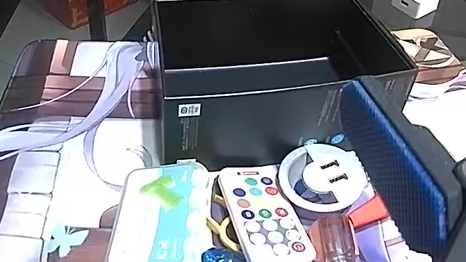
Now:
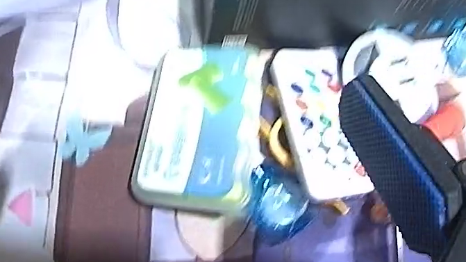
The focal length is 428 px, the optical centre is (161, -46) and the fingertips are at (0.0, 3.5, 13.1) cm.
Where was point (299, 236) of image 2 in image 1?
out of view
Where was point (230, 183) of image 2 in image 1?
[182, 257]
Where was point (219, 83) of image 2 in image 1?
[172, 188]
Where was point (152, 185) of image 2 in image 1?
out of view
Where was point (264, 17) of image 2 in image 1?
[210, 141]
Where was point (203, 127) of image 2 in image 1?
[159, 219]
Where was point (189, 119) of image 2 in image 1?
[149, 215]
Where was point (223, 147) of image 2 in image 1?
[175, 232]
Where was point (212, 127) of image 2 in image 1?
[166, 219]
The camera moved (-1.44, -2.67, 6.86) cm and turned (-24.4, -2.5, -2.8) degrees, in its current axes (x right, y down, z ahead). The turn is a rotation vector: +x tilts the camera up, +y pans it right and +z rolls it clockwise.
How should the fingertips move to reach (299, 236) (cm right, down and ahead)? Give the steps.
Match in image 1: out of view, so can't triangulate
Estimated depth ≈ 16.2 cm
Right of the camera ≈ 6.5 cm
Down from the camera ≈ 13.2 cm
Offset = (right, down, depth) − fingertips = (6.5, 13.2, 16.2) − (0.0, 3.5, 13.1) = (6.5, 9.7, 3.1) cm
Between the fingers? no
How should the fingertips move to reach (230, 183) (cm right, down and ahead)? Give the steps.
Match in image 1: (182, 257)
Lens distortion: too large to triangulate
Estimated depth ≈ 15.8 cm
Right of the camera ≈ 2.9 cm
Down from the camera ≈ 9.5 cm
Offset = (right, down, depth) − fingertips = (2.9, 9.5, 15.8) − (0.0, 3.5, 13.1) = (2.9, 6.0, 2.7) cm
Between the fingers? no
